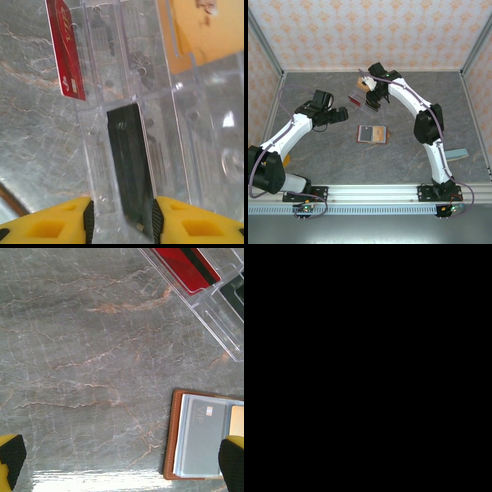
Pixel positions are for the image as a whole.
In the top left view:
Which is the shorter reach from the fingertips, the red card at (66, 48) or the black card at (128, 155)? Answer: the black card
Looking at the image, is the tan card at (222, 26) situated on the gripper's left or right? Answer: right
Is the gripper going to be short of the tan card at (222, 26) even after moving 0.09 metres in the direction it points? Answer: no
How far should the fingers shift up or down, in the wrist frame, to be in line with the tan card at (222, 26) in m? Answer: up: 0.07 metres
